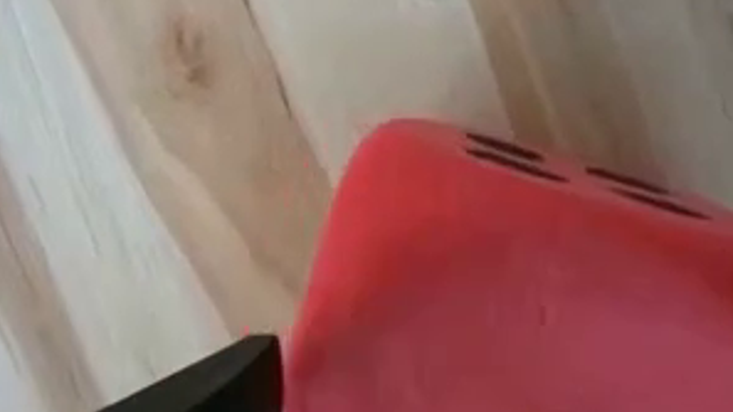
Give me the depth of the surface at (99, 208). 195 mm
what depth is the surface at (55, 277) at 199 mm
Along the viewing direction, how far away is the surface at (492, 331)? 105 mm
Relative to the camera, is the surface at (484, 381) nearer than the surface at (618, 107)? yep
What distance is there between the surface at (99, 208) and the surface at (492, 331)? 120 mm
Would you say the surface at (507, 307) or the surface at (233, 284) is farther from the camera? the surface at (233, 284)
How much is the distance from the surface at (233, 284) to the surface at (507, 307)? 104 mm
